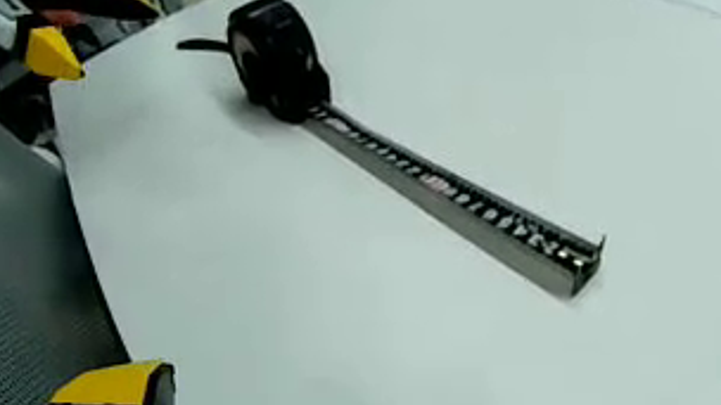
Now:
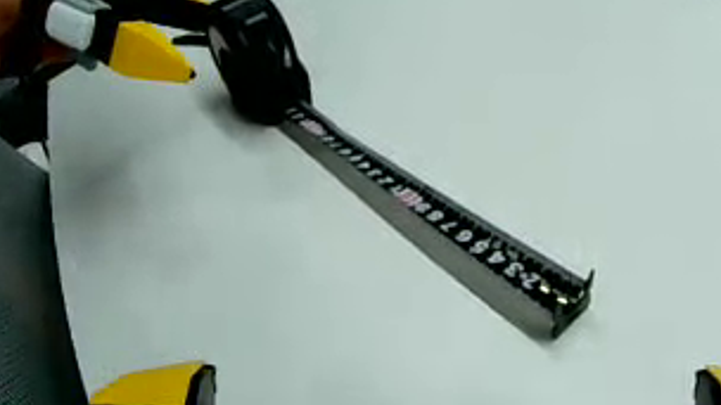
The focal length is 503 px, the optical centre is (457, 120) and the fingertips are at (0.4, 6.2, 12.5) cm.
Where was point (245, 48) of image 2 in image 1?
[272, 52]
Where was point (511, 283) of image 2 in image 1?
[534, 250]
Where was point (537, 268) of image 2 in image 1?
[555, 238]
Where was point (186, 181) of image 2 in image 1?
[215, 173]
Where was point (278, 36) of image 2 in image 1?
[303, 41]
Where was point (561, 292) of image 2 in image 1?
[578, 255]
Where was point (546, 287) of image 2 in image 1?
[564, 253]
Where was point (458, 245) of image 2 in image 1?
[486, 221]
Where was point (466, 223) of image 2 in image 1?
[490, 203]
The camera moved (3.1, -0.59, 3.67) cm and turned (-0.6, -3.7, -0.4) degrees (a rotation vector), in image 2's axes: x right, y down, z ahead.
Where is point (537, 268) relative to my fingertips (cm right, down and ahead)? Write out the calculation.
In image 1: (555, 238)
Lens distortion: small
Without the rotation = (555, 238) rotated by (0.6, 3.7, 0.4) degrees = (588, 235)
Parallax in x = 588 - 537 = 51 px
Pixels from centre = 588 - 457 = 131 px
Depth = (focal length × move right - pixels from centre × move ahead) / parallax = (503 × 3.1 - 131 × 3.67) / 51 = (1559.3 - 480.77) / 51 = 1078.53 / 51 = 21.1 cm
Right of the camera ≈ 3.5 cm
Down from the camera ≈ 6.5 cm
Offset = (right, down, depth) - fingertips = (3.5, 6.5, 21.1) - (0.4, 6.2, 12.5) = (3.1, 0.3, 8.6) cm
Between the fingers? no
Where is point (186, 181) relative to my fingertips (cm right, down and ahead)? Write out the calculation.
In image 1: (215, 173)
Lens distortion: too large to triangulate
Depth by eye ≈ 30.1 cm
Right of the camera ≈ -18.2 cm
Down from the camera ≈ 4.1 cm
Offset = (right, down, depth) - fingertips = (-18.2, 4.1, 30.1) - (0.4, 6.2, 12.5) = (-18.6, -2.1, 17.6) cm
Between the fingers? no
